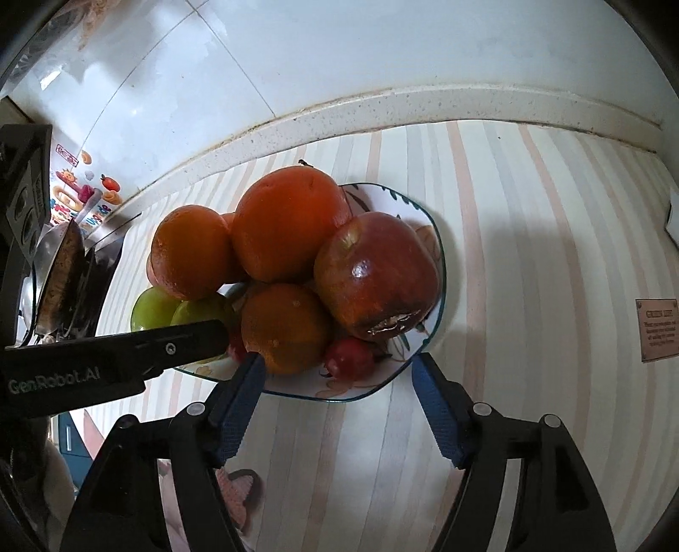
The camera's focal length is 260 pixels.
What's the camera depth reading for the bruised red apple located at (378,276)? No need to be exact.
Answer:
5 inches
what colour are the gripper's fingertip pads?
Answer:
dark blue
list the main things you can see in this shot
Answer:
A plate of mixed fruit, a striped surface, a tiled wall, a small brownish label, a pan off to the side and the black gripper.
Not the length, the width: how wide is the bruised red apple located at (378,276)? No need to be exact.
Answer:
2 inches
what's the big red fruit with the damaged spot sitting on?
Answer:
It's on a plate with a patterned rim, next to other fruit.
